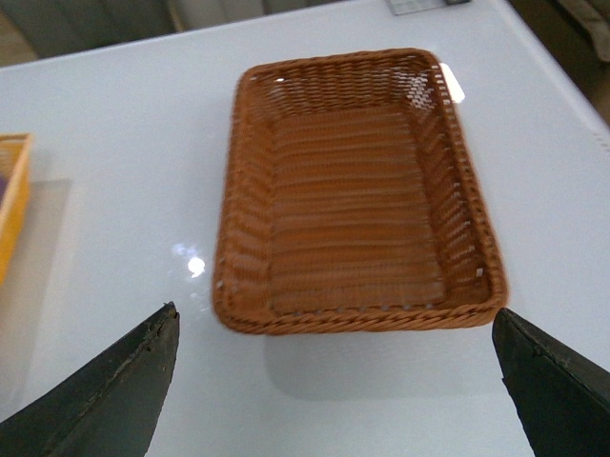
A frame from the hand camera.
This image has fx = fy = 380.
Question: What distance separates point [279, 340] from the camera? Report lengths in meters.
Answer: About 0.372 meters.

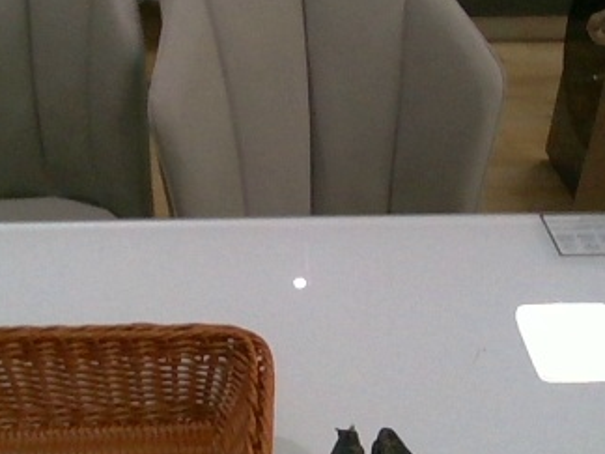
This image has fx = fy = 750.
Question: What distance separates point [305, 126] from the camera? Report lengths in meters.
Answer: About 0.989 meters.

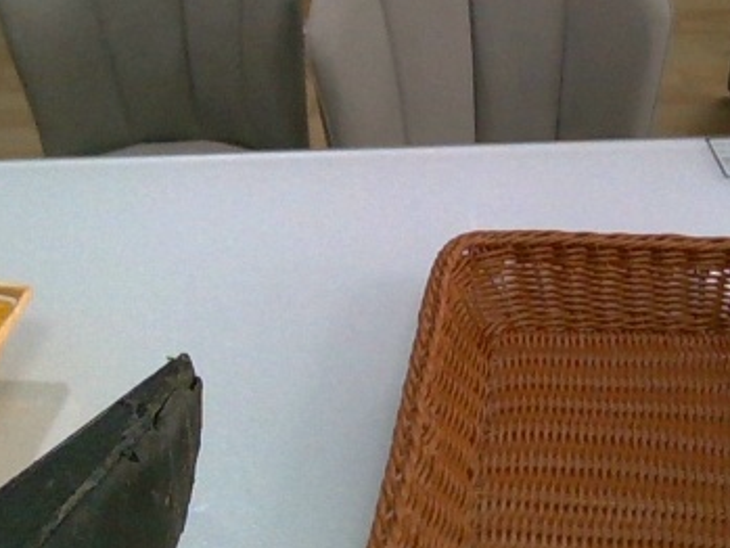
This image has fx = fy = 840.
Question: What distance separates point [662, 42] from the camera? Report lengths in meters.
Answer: About 0.933 meters.

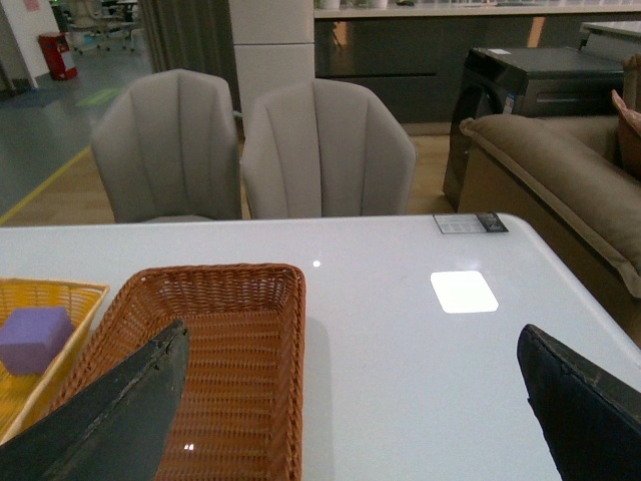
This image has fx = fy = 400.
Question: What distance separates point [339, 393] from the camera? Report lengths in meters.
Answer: About 0.473 meters.

